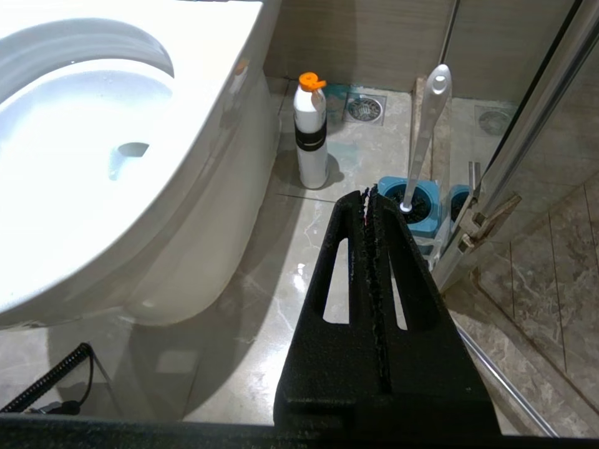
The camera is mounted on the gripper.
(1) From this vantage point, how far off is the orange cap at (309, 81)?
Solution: 64.8cm
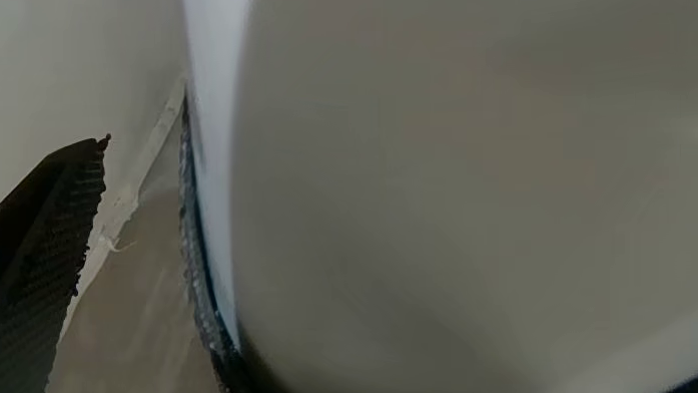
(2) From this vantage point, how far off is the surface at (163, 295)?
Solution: 21.7cm
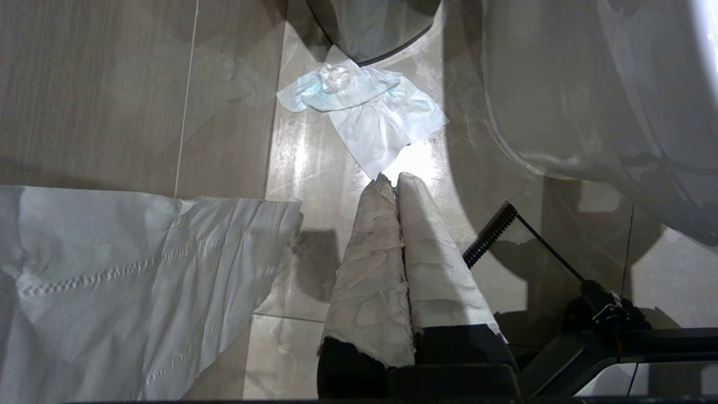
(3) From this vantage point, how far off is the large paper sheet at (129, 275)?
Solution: 11.4cm
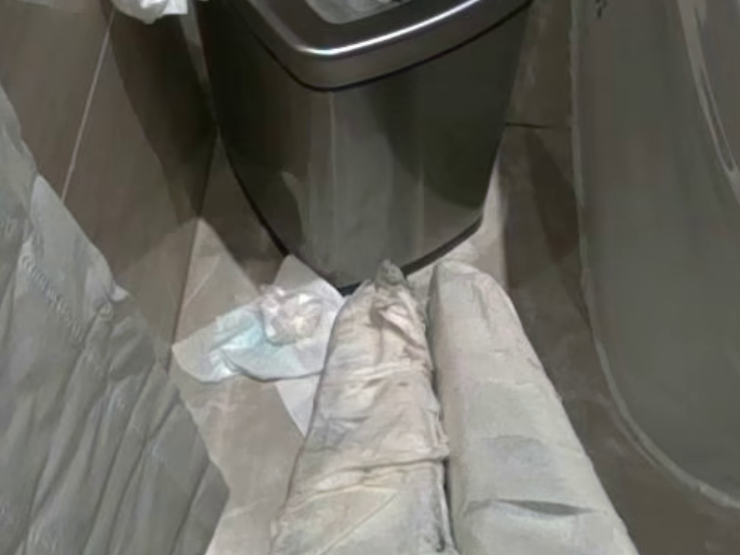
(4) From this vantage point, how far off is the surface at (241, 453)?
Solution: 74.0cm
